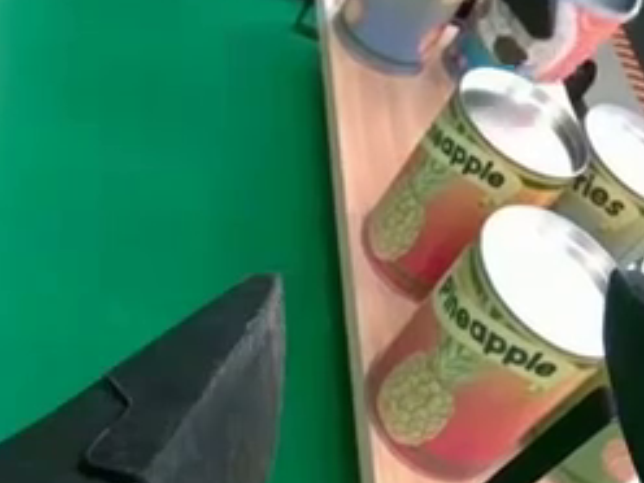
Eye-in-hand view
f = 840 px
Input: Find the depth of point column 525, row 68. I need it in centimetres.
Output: The depth is 43.1 centimetres.
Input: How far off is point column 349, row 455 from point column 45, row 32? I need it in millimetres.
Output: It comes to 293 millimetres.
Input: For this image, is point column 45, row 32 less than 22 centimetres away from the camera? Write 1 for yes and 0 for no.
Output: 0
